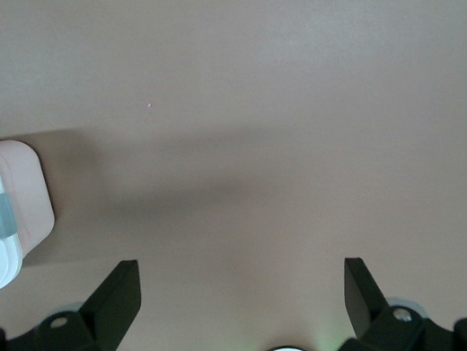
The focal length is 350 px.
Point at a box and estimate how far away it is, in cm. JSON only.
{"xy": [20, 182], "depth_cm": 55.8}
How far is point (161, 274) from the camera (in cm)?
68.4
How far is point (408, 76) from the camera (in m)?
0.599
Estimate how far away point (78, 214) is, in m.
0.663
